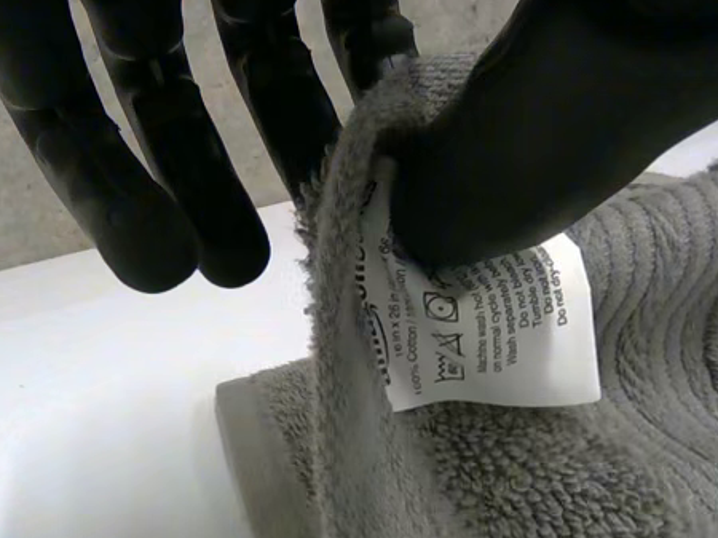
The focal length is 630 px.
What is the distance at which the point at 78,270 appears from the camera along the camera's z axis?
520 mm

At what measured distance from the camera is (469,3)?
0.659 meters

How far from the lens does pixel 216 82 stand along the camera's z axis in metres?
0.585

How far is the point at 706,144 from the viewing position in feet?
1.993

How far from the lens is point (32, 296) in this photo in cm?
47.3

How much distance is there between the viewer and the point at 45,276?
0.515 m

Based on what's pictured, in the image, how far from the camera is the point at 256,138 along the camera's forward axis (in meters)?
0.613

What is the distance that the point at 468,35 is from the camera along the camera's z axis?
668 mm

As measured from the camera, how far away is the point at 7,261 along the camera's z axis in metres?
0.559
